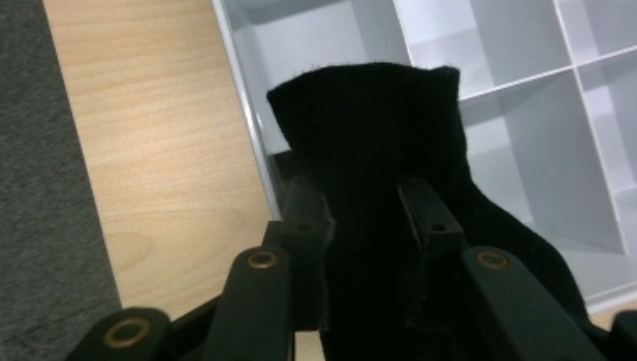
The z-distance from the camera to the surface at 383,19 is 15.2 cm.
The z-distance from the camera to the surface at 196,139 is 18.9 cm.
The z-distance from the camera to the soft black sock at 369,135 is 9.0 cm.
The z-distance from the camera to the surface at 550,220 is 17.7 cm.
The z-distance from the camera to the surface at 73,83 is 18.6 cm.
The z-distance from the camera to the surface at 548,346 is 4.9 cm.
